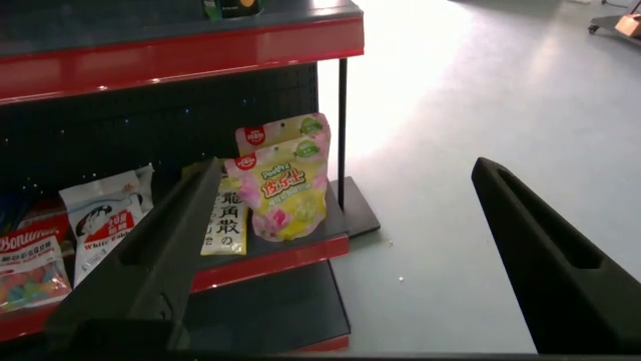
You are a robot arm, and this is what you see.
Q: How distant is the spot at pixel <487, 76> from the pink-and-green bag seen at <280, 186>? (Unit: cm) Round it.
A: 195 centimetres
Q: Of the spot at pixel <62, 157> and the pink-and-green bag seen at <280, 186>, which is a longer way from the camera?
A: the spot at pixel <62, 157>
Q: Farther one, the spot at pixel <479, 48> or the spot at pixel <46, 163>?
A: the spot at pixel <479, 48>
